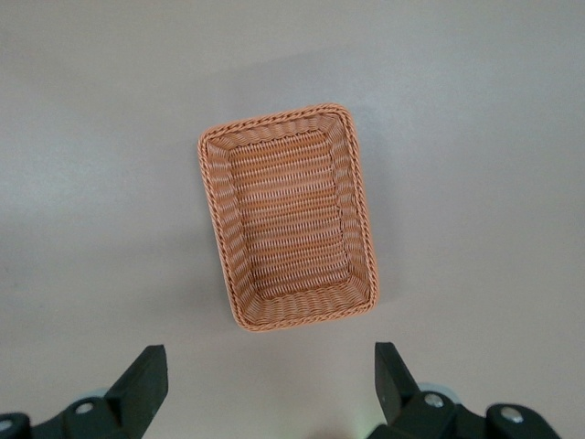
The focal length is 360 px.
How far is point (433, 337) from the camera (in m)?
0.65
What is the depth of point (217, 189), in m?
0.57
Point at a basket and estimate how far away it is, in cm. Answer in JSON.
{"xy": [283, 182], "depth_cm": 60.9}
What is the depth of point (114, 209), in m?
0.63
